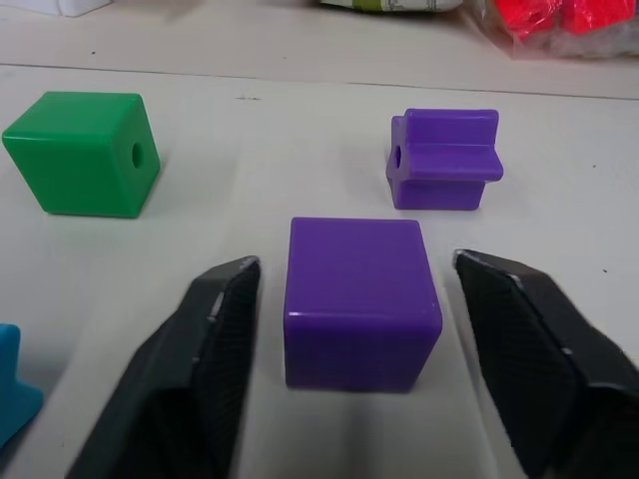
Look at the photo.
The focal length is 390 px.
<question>I'm checking: the green block located at x=85, y=150 further than 47 millimetres from the camera?</question>
<answer>yes</answer>
<question>What distance is there between the point at x=370, y=425 and the purple block located at x=359, y=300?</question>
<answer>30 millimetres</answer>
<question>How far does the camera sit from the purple block located at x=359, y=300?</question>
<answer>77 millimetres</answer>
<question>how far the green block located at x=85, y=150 from the point at x=77, y=102</question>
<answer>23 millimetres</answer>
